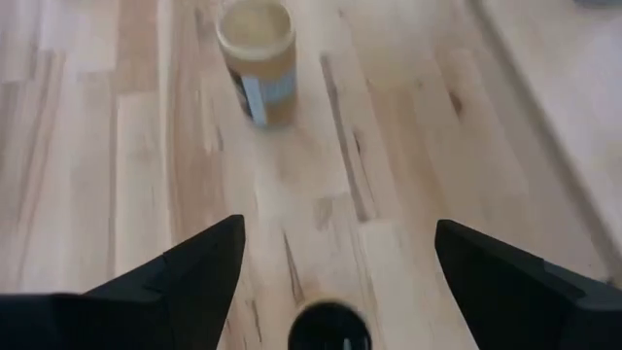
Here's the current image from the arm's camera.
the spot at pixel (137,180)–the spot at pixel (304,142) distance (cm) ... 16.7
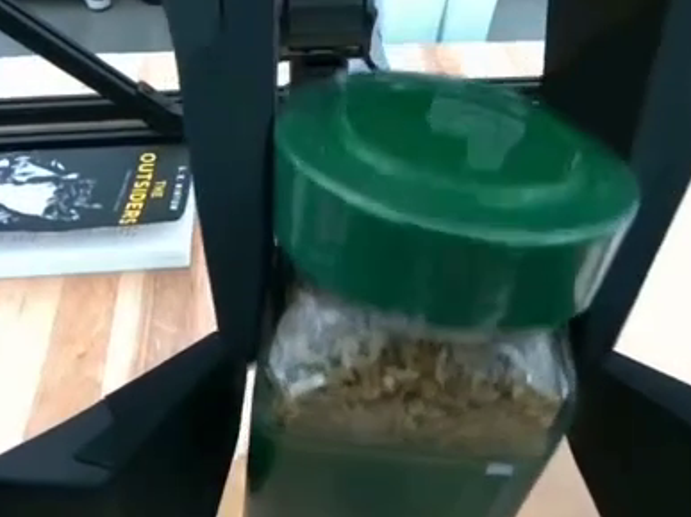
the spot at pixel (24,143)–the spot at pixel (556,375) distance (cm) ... 58.2
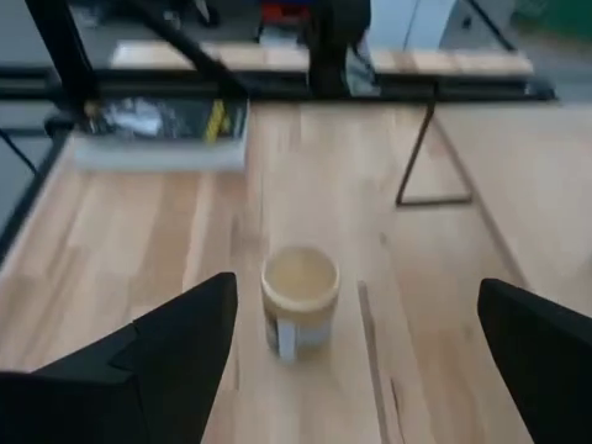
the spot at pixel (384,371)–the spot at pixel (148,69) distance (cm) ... 56.7
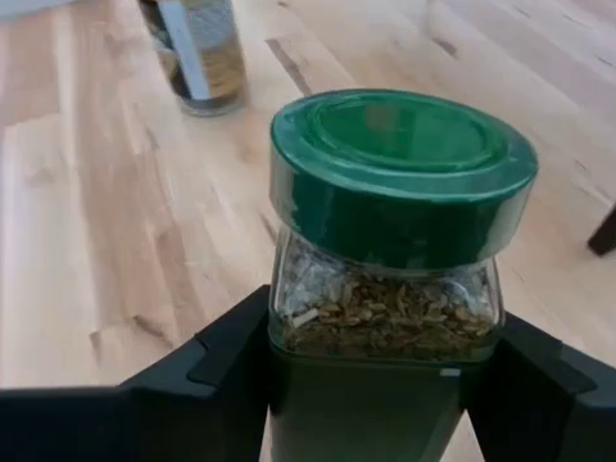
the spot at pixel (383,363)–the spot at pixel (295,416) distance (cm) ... 2.3
